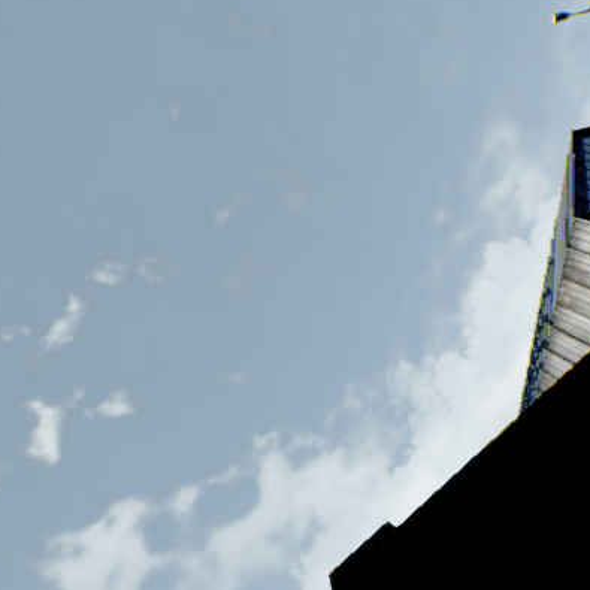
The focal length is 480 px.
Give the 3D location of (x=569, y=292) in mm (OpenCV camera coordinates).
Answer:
(12866, 135, 23214)

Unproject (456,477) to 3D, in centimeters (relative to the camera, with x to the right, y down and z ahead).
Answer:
(55, 63, 158)

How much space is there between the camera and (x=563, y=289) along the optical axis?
23.5 metres

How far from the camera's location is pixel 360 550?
4.29 ft

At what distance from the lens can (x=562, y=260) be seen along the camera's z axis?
24228mm

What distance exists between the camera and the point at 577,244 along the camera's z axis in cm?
2219

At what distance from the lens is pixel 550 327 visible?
81.0 feet

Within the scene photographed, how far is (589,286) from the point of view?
22.2m

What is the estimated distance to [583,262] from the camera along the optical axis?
22154 millimetres

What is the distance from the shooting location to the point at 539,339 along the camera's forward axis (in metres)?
30.6

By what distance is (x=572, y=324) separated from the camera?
77.3 feet
